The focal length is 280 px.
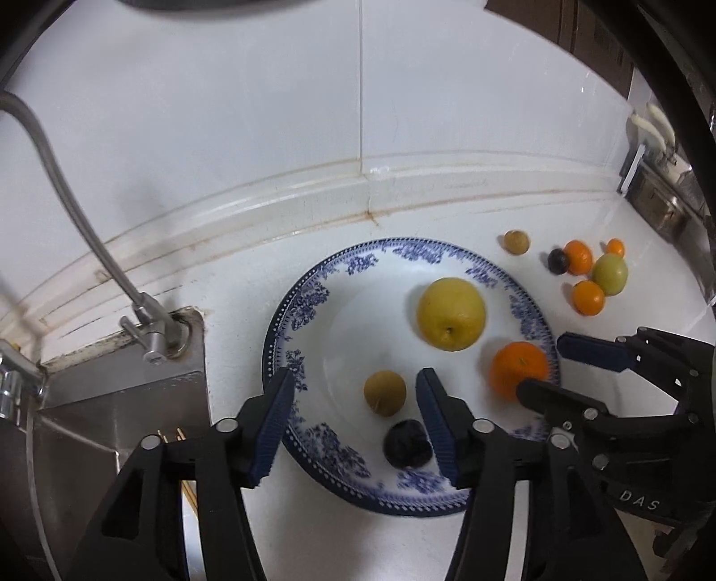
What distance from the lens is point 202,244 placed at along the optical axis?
237mm

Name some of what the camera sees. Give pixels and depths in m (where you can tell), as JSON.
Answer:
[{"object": "sink", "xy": [111, 402]}, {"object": "brown fruit", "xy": [385, 393], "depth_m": 0.151}, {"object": "dark plum", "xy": [408, 443], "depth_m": 0.132}]

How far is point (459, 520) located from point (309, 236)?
0.888 ft

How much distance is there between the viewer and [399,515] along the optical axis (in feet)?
0.377

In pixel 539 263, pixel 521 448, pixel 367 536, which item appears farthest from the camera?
pixel 539 263

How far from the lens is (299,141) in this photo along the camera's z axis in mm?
209

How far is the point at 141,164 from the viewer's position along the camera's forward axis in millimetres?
160

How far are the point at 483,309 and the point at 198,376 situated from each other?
22.2 cm

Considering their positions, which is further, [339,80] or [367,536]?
[339,80]

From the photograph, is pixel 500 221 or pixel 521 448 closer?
pixel 521 448

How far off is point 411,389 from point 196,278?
22.0 centimetres

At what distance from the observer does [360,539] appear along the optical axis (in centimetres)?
11.6

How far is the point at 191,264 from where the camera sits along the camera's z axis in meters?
0.246

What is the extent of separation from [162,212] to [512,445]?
0.984 feet

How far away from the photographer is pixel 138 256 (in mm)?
214

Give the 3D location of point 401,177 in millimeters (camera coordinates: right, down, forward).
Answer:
(48, -131, 262)

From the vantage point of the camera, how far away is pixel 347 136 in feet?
0.726

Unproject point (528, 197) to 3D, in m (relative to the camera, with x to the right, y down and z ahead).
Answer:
(0.259, -0.158, 0.330)
